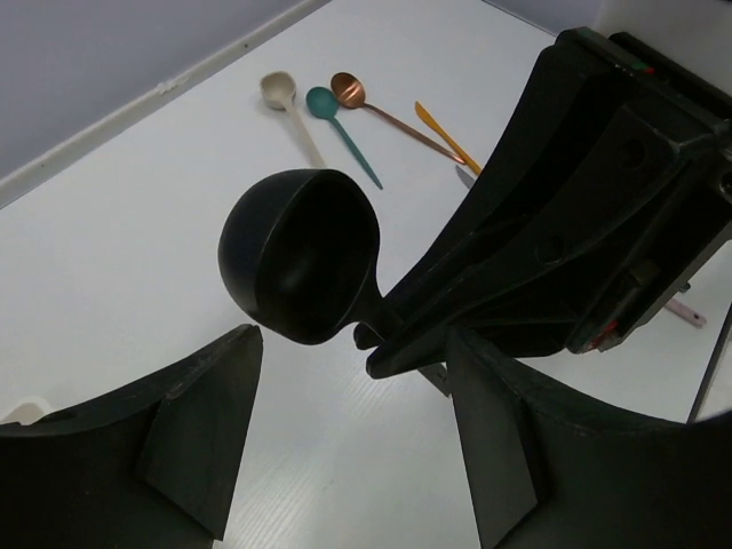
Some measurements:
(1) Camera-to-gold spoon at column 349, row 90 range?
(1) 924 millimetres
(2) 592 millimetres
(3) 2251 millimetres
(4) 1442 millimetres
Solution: 2
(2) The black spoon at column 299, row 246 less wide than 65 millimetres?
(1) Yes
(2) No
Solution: 1
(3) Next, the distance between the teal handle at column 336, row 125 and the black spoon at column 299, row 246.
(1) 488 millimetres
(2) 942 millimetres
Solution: 1
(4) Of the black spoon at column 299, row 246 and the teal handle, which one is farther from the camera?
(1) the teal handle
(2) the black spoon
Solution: 1
